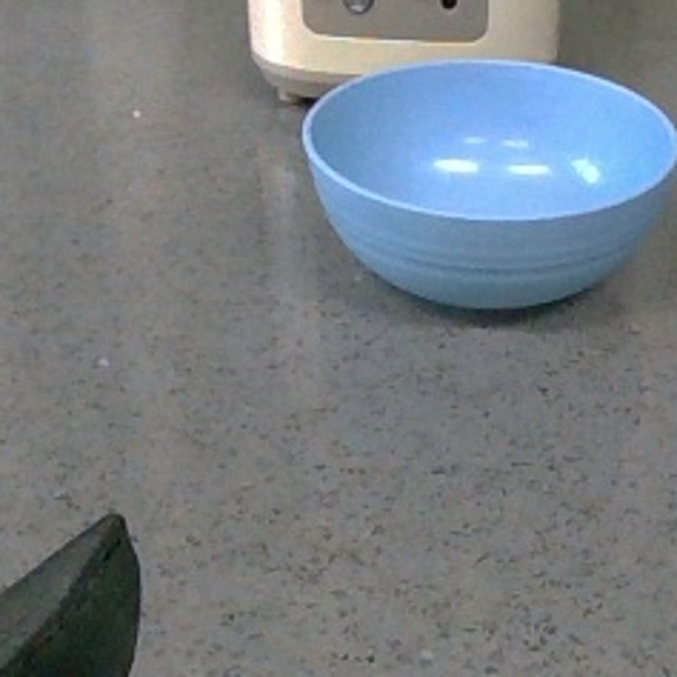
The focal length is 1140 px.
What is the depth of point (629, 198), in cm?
36.1
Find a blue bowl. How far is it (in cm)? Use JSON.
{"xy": [481, 181], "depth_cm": 46.0}
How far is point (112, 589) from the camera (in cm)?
9.4
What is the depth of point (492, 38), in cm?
51.6
